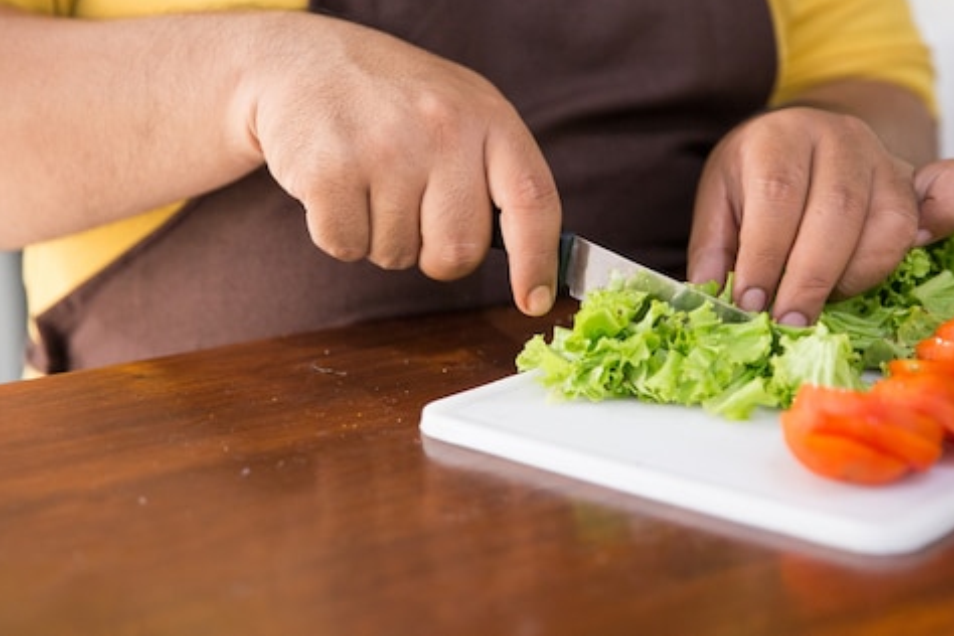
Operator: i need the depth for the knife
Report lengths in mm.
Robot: I'd estimate 1104 mm.
